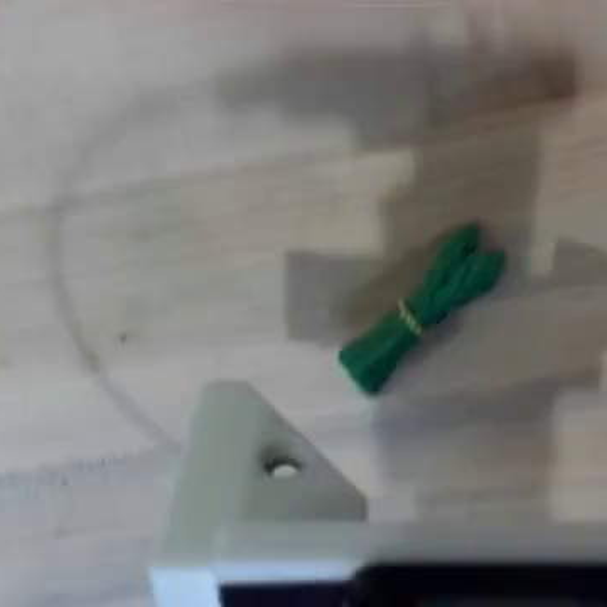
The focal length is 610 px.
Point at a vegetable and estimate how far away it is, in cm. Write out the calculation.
Pixel: (422, 307)
Edges: (354, 378), (482, 249)
Size in the image = sqrt((482 - 354)^2 + (378 - 249)^2) = 182 px
Physical size: about 9.0 cm
Distance = focal length * physical size / size in the image = 610 * 9.0 / 182 = 30.2 cm
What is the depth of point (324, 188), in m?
0.307
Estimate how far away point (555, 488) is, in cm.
34.5
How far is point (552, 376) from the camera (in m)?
0.330
